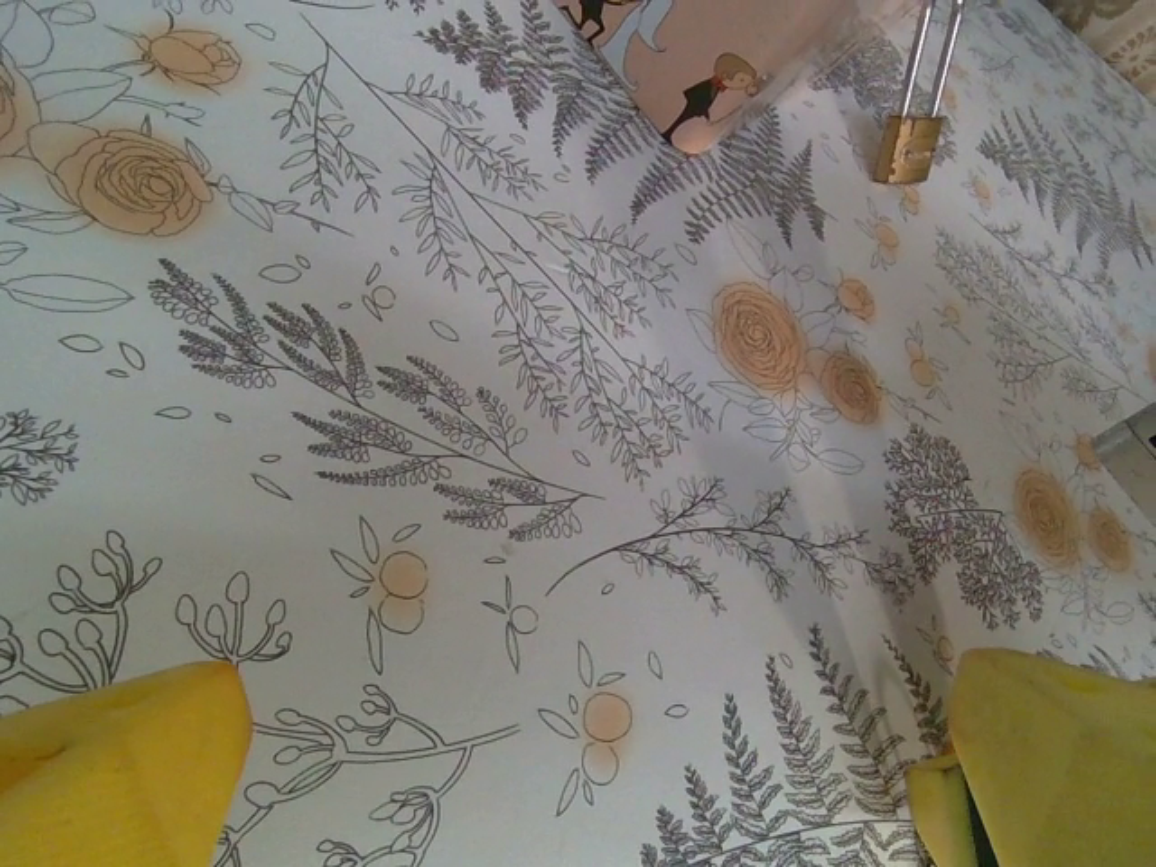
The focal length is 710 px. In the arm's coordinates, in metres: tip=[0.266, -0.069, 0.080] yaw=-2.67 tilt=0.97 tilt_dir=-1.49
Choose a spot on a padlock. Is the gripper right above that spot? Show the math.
Padlock: pixel (907, 147)
Where the gripper would land: (443, 710)
Offset right in the picture ≈ 0.169 m
Offset up in the picture ≈ 0.212 m
Picture right, in the arm's axes = (cos(yaw), sin(yaw)) = (cos(-2.67), sin(-2.67)) = (-0.891, -0.454)
Picture up, in the arm's axes = (-sin(yaw), cos(yaw)) = (0.454, -0.891)
Move = offset right × picture right + offset up × picture up = 0.169 × (-0.891, -0.454) + 0.212 × (0.454, -0.891) = (-0.054, -0.266) m
Goal = tip + move = (0.266, -0.069) + (-0.054, -0.266) = (0.212, -0.335) m
Distance to move = √((-0.054)² + (-0.266)²) = 0.271 m
Lined up (within 0.02 m)? 0.271 ≥ 0.02, so no
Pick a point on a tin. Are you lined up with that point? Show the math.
Tin: pixel (777, 27)
Where the gripper would land: (443, 710)
Offset right in the picture ≈ 0.064 m
Offset up in the picture ≈ 0.177 m
Picture right, in the arm's axes = (cos(yaw), sin(yaw)) = (cos(-2.67), sin(-2.67)) = (-0.891, -0.454)
Picture up, in the arm's axes = (-sin(yaw), cos(yaw)) = (0.454, -0.891)
Move = offset right × picture right + offset up × picture up = 0.064 × (-0.891, -0.454) + 0.177 × (0.454, -0.891) = (0.023, -0.187) m
Goal = tip + move = (0.266, -0.069) + (0.023, -0.187) = (0.289, -0.256) m
Distance to move = √(0.023² + (-0.187)²) = 0.188 m
Lined up (within 0.02 m)? 0.188 ≥ 0.02, so no
